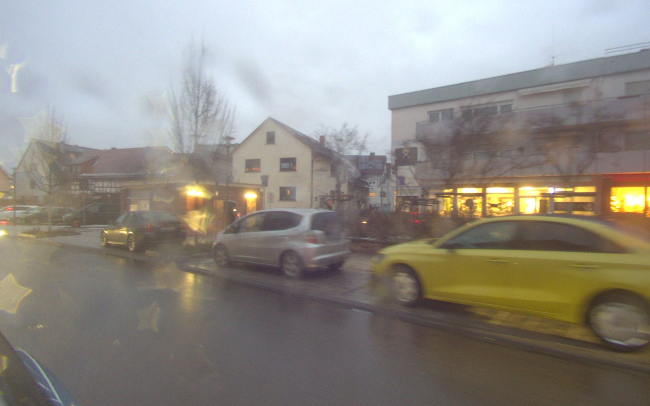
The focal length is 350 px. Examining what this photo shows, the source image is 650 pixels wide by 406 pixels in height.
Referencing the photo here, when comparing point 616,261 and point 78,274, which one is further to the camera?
point 78,274

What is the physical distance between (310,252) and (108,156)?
2376 inches

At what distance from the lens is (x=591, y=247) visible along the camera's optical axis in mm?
3949

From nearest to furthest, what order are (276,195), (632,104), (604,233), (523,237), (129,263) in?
(604,233) < (523,237) < (129,263) < (632,104) < (276,195)

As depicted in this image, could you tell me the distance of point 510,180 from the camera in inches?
882

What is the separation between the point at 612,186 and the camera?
20365 mm

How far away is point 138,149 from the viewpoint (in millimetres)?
55049

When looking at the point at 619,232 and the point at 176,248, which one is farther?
the point at 176,248

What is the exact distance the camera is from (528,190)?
27699mm

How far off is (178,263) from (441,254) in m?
7.78

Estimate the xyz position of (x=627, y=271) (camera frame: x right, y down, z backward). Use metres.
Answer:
(3.15, 0.69, -3.66)

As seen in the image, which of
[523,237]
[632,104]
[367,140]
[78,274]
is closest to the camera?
[523,237]

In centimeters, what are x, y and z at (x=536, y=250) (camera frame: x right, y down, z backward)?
(257, 56, -429)

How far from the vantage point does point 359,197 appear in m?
46.2

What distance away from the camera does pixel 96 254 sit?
12416mm

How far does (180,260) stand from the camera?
10.1 meters

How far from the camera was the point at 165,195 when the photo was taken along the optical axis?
1921cm

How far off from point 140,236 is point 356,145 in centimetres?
852

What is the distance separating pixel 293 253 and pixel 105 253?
892 cm

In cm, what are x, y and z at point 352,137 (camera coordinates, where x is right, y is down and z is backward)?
(102, -233, -1299)

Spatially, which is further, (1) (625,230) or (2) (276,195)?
(2) (276,195)

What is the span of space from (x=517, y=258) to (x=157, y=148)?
188 feet

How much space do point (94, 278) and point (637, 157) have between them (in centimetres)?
2454
